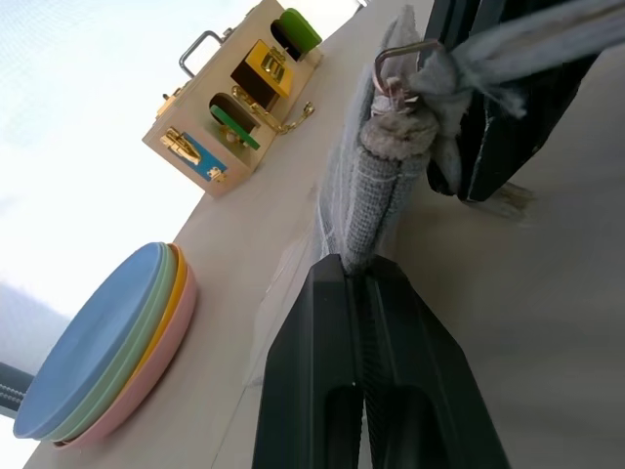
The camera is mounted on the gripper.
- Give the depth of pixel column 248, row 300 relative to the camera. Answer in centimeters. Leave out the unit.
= 30.1
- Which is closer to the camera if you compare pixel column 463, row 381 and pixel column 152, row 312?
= pixel column 463, row 381
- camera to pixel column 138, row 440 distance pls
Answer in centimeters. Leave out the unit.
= 29.3
